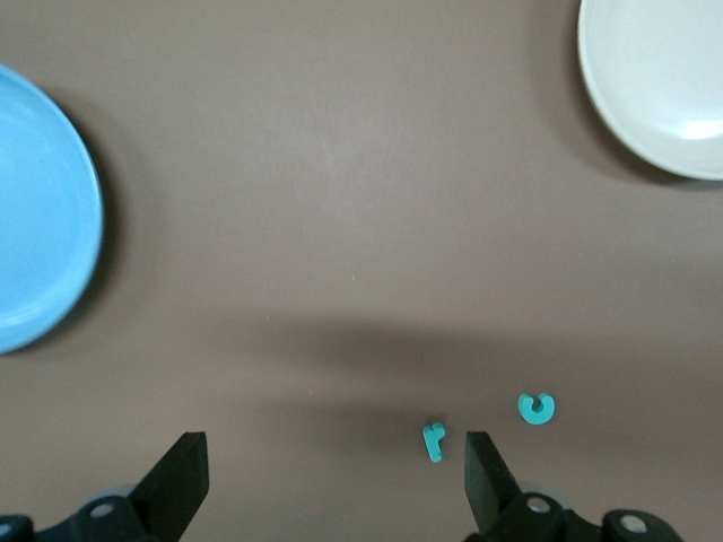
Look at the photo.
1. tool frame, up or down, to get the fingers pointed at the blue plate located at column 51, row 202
Up
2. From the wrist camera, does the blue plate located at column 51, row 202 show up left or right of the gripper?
Left
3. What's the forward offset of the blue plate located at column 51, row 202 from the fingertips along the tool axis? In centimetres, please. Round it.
15 centimetres
